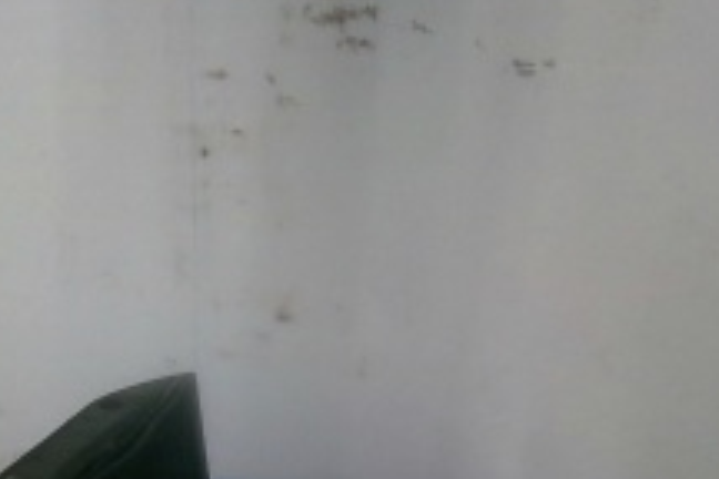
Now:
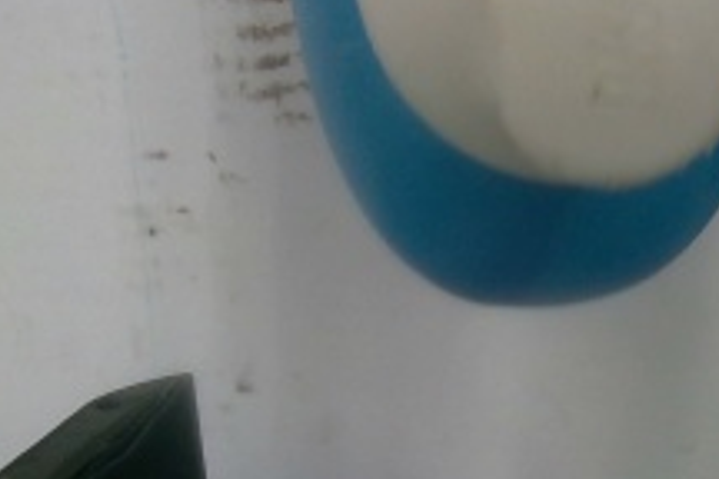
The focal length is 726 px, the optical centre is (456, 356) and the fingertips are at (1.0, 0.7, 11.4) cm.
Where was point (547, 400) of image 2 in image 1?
[588, 349]
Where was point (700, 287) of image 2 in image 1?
out of view
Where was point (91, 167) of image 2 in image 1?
[149, 83]
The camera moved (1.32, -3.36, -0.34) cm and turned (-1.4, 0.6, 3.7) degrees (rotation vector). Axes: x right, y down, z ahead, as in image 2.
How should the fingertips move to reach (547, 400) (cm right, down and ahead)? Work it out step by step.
Match in image 1: (588, 349)
Lens distortion: small
With the camera's turn undone = (588, 349) rotated by (1.4, -0.6, -3.7) degrees = (579, 323)
Shift in y = 323 − 400 = -77 px
Pixels from centre = 323 − 356 = -33 px
Depth = (focal length × move down − pixels from centre × move ahead) ÷ shift = (726 × (-3.36) − (-33) × (-0.34)) ÷ (-77) = (-2439.36 − 11.22) ÷ (-77) = -2450.58 ÷ (-77) = 31.8 cm
Right of the camera = (x − centre x) × depth ÷ focal length = (547 − 456) × 31.8 ÷ 726 = 4.0 cm
Down from the camera = (y − centre y) × depth ÷ focal length = (400 − 356) × 31.8 ÷ 726 = 1.9 cm
From the fingertips = (right, down, depth) − fingertips = (4.0, 1.9, 31.8) − (1.0, 0.7, 11.4) = (3.0, 1.2, 20.4) cm
Between the fingers? no
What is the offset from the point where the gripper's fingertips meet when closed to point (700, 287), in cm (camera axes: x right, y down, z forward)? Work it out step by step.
Match in image 1: out of view, so can't triangulate
Depth by eye ≈ 29.8 cm
Right of the camera = (x − centre x) × depth ÷ focal length = (700 − 456) × 29.8 ÷ 726 = 10.0 cm
Down from the camera = (y − centre y) × depth ÷ focal length = (287 − 356) × 29.8 ÷ 726 = -2.8 cm
From the fingertips = (right, down, depth) − fingertips = (10.0, -2.8, 29.8) − (1.0, 0.7, 11.4) = (9.0, -3.5, 18.4) cm
Between the fingers? no
